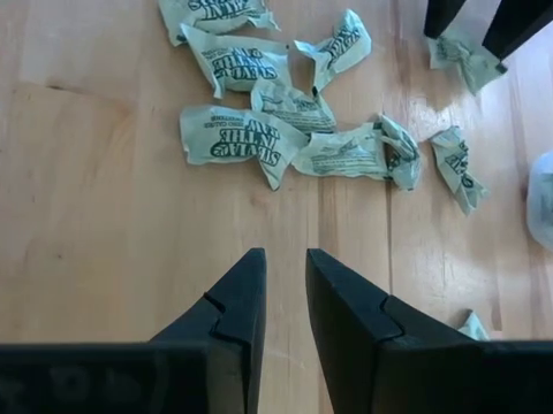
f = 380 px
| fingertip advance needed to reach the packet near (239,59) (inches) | 3 |
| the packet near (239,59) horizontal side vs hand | left |
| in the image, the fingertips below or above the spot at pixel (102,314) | above |
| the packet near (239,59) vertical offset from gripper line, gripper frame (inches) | up 2 |
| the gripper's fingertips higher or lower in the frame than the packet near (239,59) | lower |
